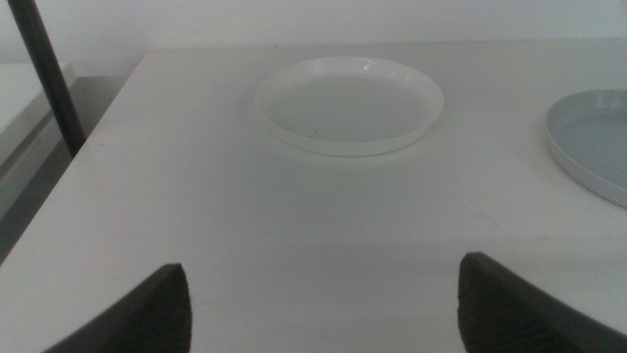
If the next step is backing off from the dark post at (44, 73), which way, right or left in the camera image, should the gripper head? right
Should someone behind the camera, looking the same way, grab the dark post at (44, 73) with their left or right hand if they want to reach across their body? right
